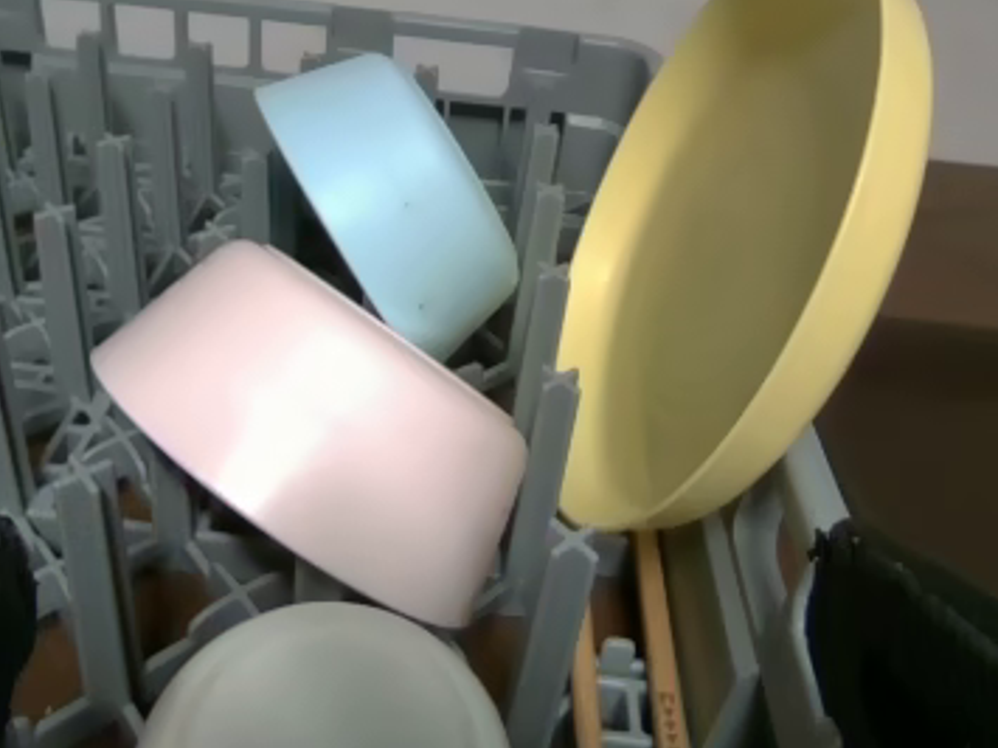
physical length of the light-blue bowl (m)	0.098
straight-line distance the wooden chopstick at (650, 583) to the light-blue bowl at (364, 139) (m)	0.159
